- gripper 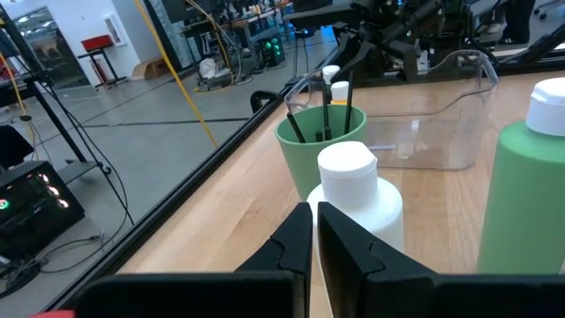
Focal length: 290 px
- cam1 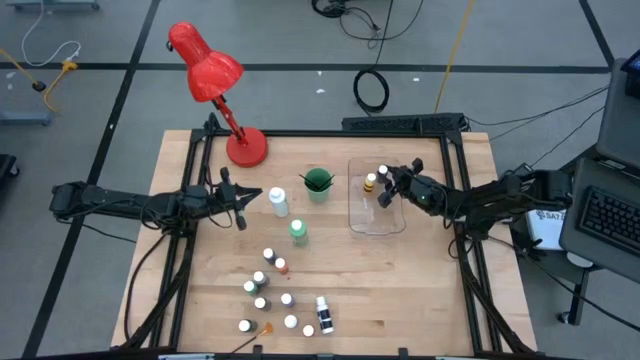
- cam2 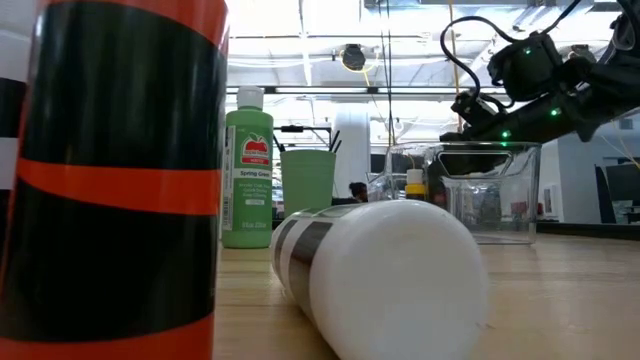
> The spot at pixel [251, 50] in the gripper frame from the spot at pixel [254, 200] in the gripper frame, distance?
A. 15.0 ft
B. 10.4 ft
A. 15.0 ft
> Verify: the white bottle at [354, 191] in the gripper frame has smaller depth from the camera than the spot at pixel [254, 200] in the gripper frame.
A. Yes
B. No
A. Yes
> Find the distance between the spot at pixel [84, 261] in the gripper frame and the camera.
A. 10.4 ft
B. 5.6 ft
B. 5.6 ft
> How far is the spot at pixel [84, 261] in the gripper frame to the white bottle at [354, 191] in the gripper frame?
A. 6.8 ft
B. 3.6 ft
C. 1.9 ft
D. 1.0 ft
A. 6.8 ft
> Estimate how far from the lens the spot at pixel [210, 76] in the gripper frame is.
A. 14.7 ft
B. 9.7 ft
A. 14.7 ft
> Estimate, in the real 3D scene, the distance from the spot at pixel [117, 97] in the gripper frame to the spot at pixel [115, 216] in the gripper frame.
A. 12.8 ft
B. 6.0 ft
A. 12.8 ft
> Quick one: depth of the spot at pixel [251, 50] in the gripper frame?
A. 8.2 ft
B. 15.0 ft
B. 15.0 ft
